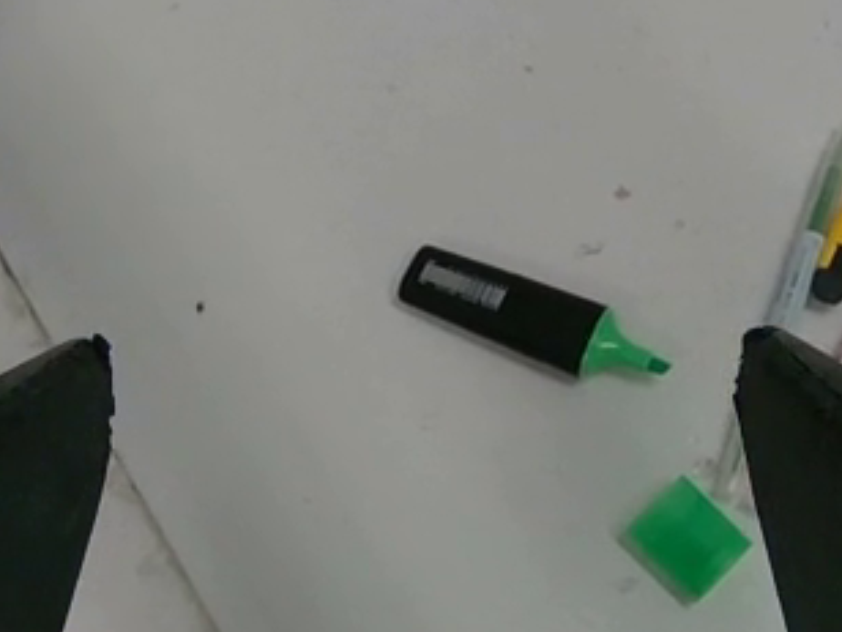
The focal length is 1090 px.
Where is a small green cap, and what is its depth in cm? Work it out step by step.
Location: (684, 537)
Opposite edges: (651, 506), (723, 577)
Span in pixels = sqrt((723 - 651)**2 + (577 - 506)**2) = 101 px
True span ~ 3.1 cm
Depth = focal length * true span / span in pixels = 1090 * 3.1 / 101 = 33.5 cm
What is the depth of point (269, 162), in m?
0.437
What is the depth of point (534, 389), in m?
0.379
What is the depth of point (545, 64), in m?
0.446
